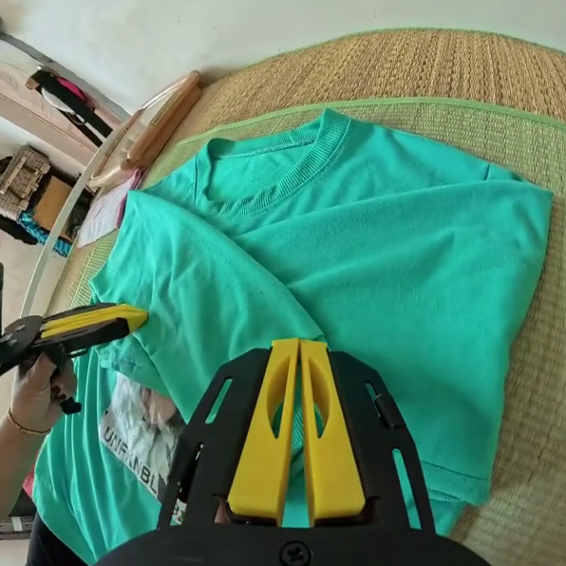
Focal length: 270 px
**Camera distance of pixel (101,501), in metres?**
Approximately 0.236 metres.

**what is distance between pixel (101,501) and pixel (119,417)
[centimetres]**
13.2 centimetres

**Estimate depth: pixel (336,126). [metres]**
I'd estimate 0.280 metres.

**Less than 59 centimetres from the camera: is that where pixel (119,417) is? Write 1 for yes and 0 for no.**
1

